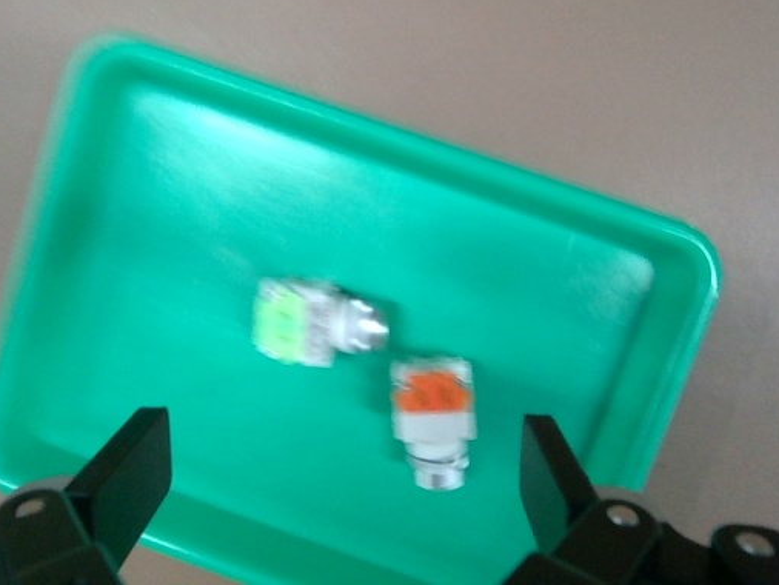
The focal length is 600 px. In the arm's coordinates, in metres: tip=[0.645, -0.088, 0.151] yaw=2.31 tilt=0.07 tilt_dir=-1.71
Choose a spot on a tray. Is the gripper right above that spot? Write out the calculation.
Tray: pixel (131, 217)
Spot straight below the gripper: (375, 338)
Gap right in the picture ≈ -0.134 m
Gap up in the picture ≈ 0.061 m
Picture right, in the arm's axes = (cos(yaw), sin(yaw)) = (cos(2.31), sin(2.31)) = (-0.674, 0.739)
Picture up, in the arm's axes = (-sin(yaw), cos(yaw)) = (-0.739, -0.674)
Move = gap right · picture right + gap up · picture up = -0.134 · (-0.674, 0.739) + 0.061 · (-0.739, -0.674) = (0.045, -0.140) m
Target = tip + move = (0.645, -0.088) + (0.045, -0.140) = (0.690, -0.228) m
Length of the move = √(0.045² + (-0.140)²) = 0.147 m
Lined up (within 0.02 m)? 0.147 ≥ 0.02, so no
